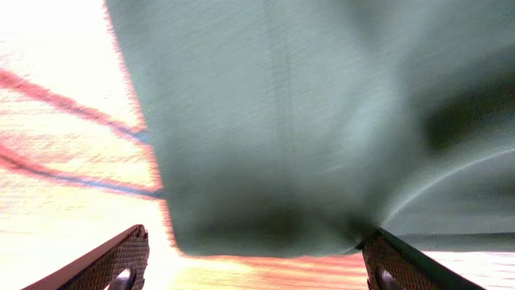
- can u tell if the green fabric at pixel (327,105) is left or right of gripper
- Easy: right.
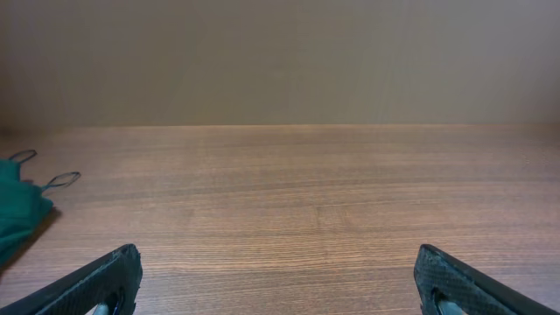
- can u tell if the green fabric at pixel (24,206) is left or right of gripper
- Easy: left.
